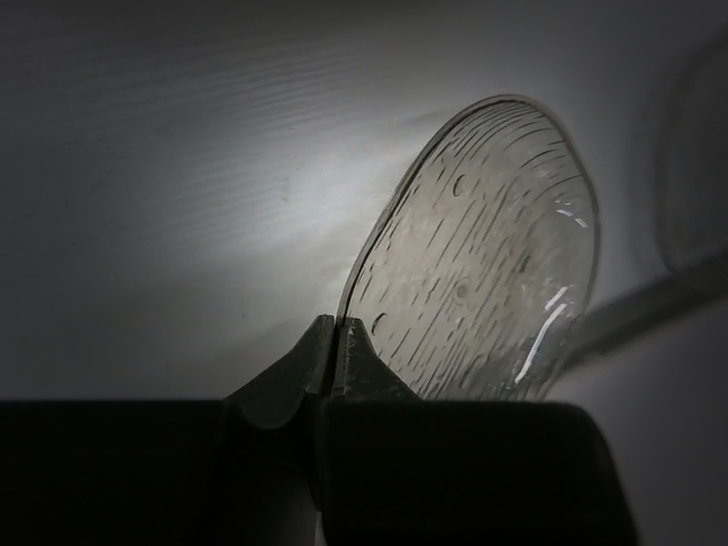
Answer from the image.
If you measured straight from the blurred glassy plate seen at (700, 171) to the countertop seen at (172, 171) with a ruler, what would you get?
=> 27.7 centimetres
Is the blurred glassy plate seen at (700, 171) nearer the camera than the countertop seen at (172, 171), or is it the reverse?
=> The countertop
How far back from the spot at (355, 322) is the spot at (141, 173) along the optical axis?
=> 2.8 centimetres
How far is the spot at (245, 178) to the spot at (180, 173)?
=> 2.4 centimetres
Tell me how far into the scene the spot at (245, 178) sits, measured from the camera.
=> 17.3 centimetres
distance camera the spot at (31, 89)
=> 14.5 centimetres
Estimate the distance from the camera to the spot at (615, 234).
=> 24.3 centimetres
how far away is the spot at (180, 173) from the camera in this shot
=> 16.6 centimetres
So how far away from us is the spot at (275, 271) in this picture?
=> 18.7 centimetres
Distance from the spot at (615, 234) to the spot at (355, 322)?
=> 18.4 centimetres
